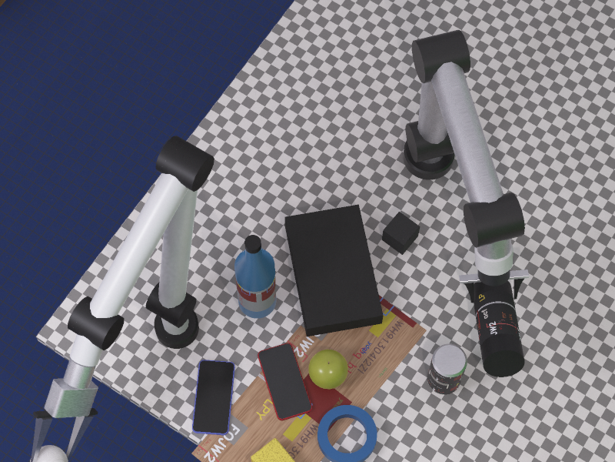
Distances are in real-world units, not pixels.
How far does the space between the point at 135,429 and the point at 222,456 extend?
3.179ft

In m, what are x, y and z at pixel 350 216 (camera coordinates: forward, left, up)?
(2.809, -0.086, 0.029)

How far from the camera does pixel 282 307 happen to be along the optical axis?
2.785m

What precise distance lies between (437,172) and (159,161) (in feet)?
2.598

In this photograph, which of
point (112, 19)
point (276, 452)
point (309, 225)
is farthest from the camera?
point (112, 19)

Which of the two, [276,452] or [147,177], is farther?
[147,177]

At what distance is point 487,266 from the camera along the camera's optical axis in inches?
100.24

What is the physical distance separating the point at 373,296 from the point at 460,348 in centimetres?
21.6

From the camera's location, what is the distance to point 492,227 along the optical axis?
2.468m

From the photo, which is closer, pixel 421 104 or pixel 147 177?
pixel 421 104

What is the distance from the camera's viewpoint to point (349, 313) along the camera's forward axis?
107.41 inches

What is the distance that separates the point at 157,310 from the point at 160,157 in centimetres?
44.6

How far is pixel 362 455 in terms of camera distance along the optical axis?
2643mm

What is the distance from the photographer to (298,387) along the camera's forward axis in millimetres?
2711

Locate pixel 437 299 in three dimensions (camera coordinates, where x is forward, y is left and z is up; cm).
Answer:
(279.3, -26.1, -13.8)

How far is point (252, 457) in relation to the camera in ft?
8.616

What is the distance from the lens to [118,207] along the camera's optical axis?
383.3 cm
